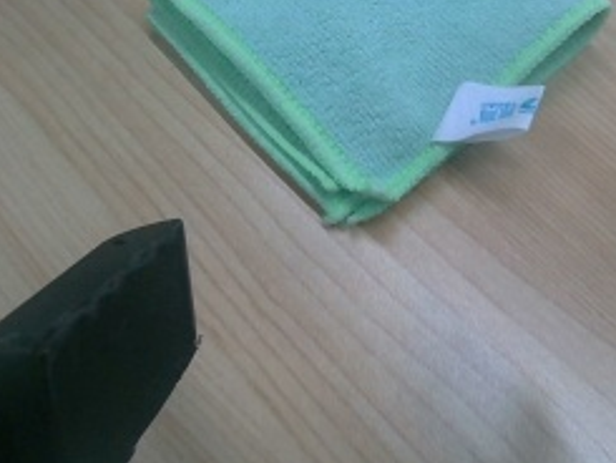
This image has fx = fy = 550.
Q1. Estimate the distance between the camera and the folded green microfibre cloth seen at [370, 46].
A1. 17.8 centimetres

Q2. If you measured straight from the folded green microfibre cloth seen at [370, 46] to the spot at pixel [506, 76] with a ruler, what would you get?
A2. 4.6 centimetres

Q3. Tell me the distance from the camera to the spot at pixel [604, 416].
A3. 13.7 centimetres

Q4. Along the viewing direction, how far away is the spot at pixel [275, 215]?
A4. 17.8 centimetres

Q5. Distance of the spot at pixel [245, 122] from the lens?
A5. 18.9 centimetres

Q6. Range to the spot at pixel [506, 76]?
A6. 17.2 centimetres

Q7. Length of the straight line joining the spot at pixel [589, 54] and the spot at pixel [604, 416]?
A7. 13.0 centimetres

